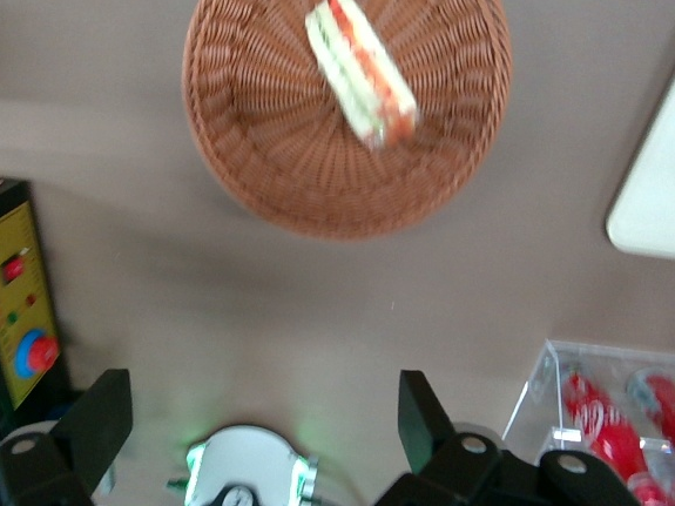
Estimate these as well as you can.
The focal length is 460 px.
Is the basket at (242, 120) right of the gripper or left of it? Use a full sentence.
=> The basket is positioned to the gripper's left.
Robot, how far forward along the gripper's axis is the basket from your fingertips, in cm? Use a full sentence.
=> Moving straight along its axis, the tool tip reaches the level of the basket after 33.4 cm.
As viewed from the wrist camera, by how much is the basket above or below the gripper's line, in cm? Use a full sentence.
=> On the wrist cam picture, the basket is away from where the fingers aim, vertically, by 11.3 cm up.
